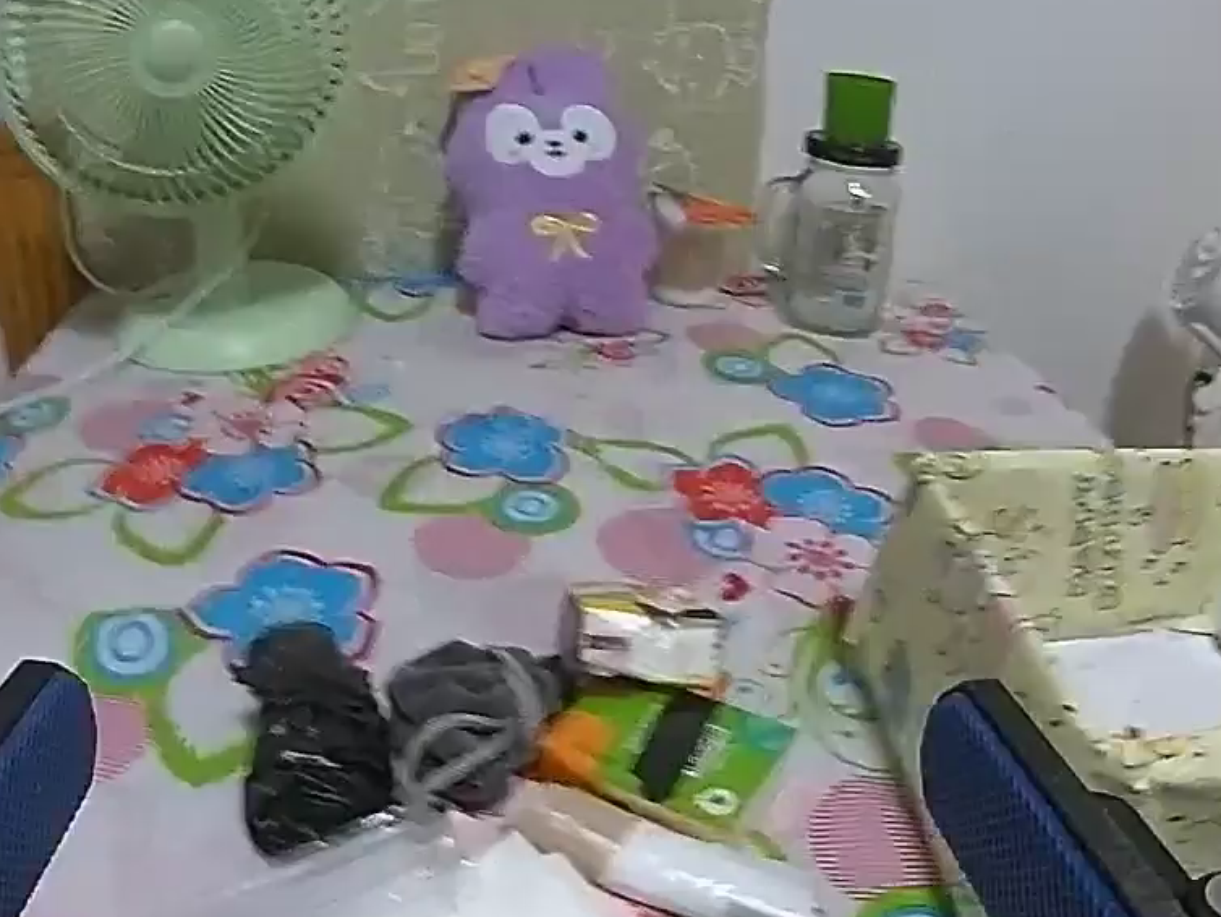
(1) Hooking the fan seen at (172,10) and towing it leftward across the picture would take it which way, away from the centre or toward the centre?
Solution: Away from the centre.
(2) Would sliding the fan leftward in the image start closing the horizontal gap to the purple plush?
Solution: No.
